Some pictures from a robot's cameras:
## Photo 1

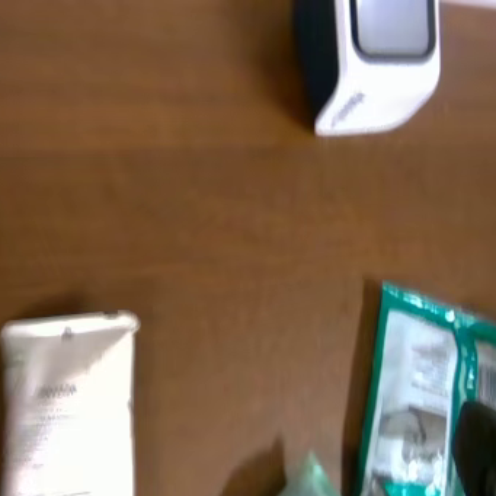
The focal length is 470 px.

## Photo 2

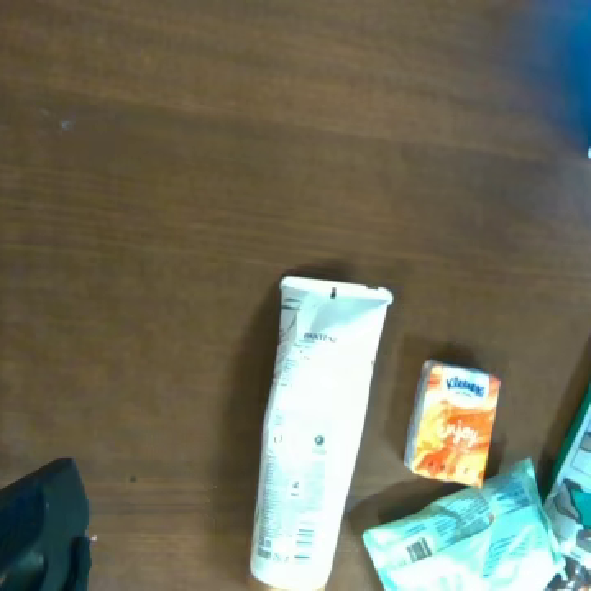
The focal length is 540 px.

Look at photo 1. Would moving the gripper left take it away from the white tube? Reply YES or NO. NO
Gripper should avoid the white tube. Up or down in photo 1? Up
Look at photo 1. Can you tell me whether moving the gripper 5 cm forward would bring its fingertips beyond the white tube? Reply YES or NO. NO
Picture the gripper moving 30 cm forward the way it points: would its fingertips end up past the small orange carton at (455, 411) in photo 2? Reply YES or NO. YES
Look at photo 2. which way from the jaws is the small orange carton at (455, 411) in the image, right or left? Right
